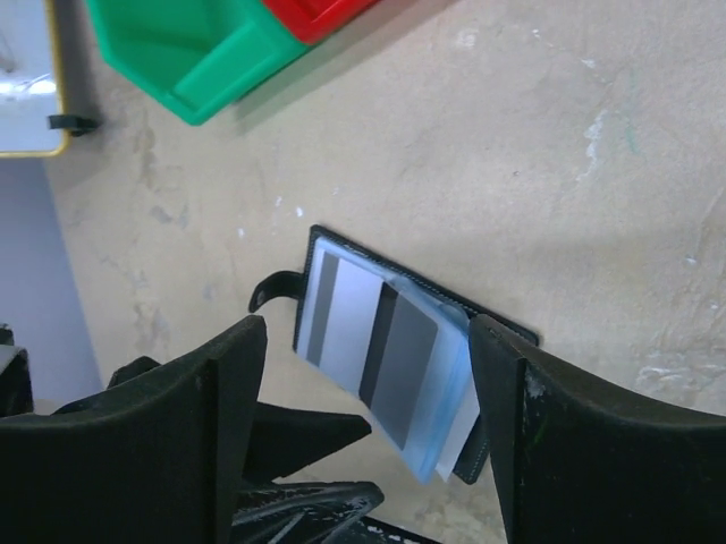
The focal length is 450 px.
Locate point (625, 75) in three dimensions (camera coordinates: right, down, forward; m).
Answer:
(0.101, -0.081, 0.175)

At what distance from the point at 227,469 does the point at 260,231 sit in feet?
0.826

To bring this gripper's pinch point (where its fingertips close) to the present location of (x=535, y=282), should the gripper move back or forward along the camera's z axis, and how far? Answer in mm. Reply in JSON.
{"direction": "forward", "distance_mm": 65}

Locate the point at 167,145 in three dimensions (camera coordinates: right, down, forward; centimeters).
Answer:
(-18.1, -11.8, 39.4)

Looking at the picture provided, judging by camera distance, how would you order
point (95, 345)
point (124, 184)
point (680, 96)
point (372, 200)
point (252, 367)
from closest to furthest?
point (252, 367)
point (680, 96)
point (372, 200)
point (124, 184)
point (95, 345)

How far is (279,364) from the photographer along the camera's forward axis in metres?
0.359

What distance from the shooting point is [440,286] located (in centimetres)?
24.8

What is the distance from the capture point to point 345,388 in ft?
0.988

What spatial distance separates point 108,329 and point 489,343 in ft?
1.948

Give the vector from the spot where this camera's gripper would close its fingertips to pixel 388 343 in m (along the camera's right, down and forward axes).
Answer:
(0.012, 0.023, 0.116)

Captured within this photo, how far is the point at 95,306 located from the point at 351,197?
483 mm

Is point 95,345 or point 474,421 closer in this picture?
point 474,421

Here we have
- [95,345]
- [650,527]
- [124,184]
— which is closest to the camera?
[650,527]

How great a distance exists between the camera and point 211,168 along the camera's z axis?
14.19 inches

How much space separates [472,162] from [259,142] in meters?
0.167

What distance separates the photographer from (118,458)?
61mm

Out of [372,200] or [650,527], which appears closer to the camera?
[650,527]

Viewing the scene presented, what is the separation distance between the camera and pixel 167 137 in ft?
1.284

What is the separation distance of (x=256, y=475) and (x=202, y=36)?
0.294 metres

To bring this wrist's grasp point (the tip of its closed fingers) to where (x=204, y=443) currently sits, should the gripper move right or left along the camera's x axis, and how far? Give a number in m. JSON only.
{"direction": "left", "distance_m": 0.033}

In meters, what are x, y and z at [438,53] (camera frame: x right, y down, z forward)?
(0.034, -0.112, 0.221)

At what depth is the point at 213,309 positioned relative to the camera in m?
0.404

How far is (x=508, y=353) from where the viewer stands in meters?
0.106

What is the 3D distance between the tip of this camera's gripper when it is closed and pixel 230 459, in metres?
0.060

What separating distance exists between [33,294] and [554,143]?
0.684 metres

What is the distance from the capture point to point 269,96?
301 millimetres
